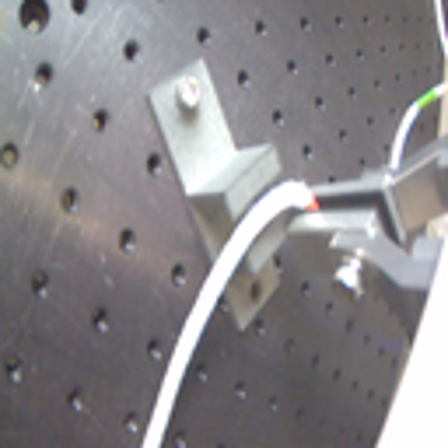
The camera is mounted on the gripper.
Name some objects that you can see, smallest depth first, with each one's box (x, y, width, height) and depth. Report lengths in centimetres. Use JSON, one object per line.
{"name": "silver metal bracket", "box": [150, 60, 140, 269], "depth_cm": 13.7}
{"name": "silver screw", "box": [175, 77, 25, 35], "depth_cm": 14.1}

